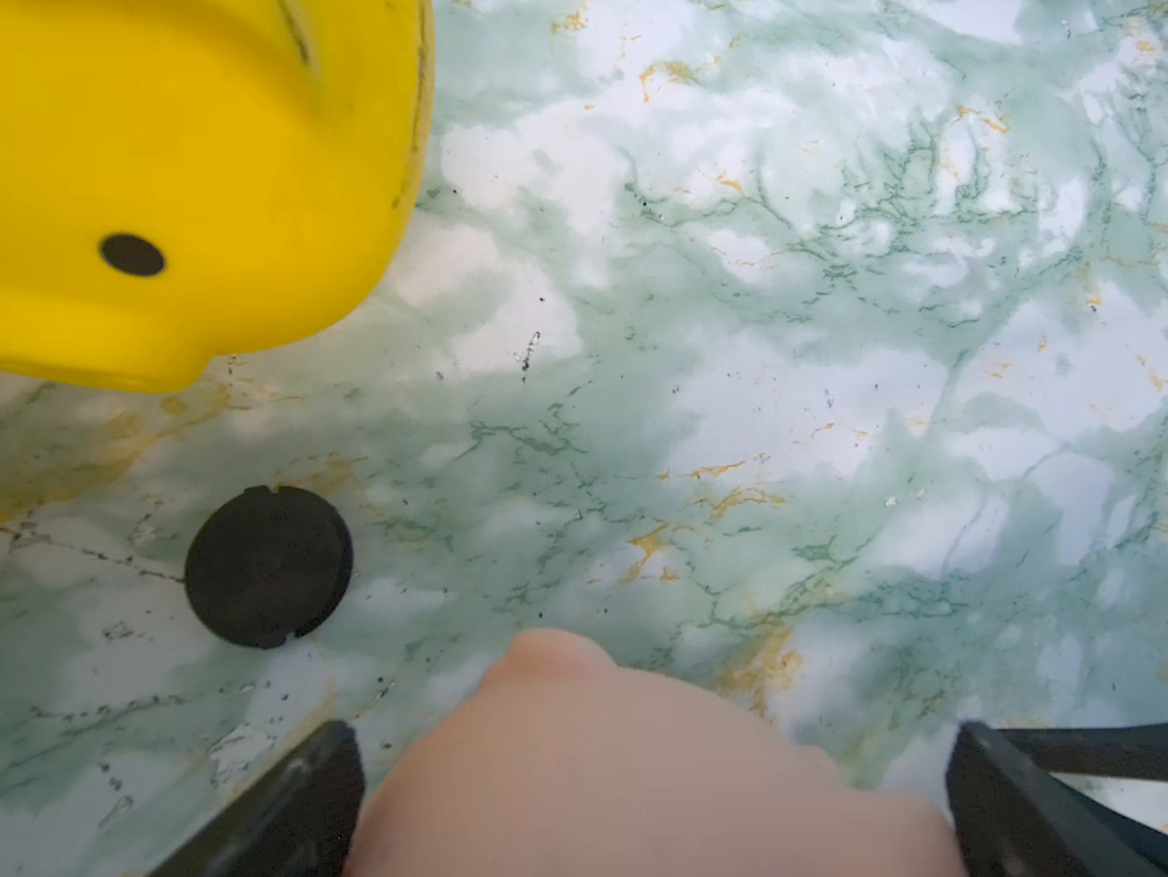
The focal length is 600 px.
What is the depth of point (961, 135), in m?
0.247
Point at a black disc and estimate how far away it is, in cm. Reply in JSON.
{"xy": [269, 552], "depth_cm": 14.4}
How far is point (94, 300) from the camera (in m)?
0.089
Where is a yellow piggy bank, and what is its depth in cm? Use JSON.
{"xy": [90, 119], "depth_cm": 7.4}
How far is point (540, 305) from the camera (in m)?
0.180
